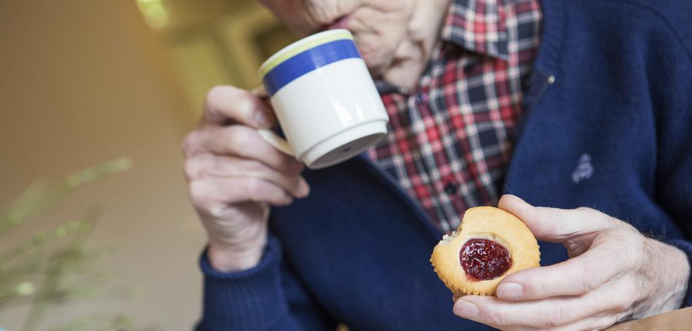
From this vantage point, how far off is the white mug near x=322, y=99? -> around 68.9 cm
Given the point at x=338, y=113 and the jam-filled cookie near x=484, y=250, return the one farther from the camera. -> the point at x=338, y=113
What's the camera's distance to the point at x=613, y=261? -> around 56.2 cm
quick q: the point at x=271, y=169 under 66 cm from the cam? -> no
